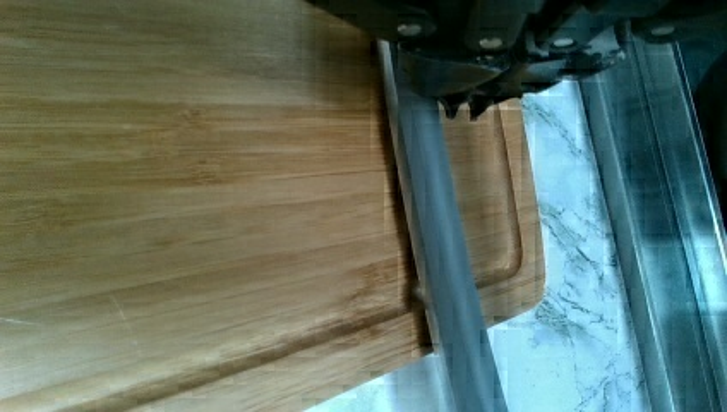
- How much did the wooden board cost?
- I can't tell its price from a photo.
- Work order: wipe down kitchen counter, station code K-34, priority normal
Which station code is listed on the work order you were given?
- K-34
- How far away from the viewer does the point at (458, 349) sit?
- roughly 15.9 cm
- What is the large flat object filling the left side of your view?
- It's a wooden cutting board.
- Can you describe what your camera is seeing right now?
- A dark gripper at the top is over a wooden cutting board with a groove near its edge, with a long grey strip crossing the board and a white marbled surface and metallic edge to the right.
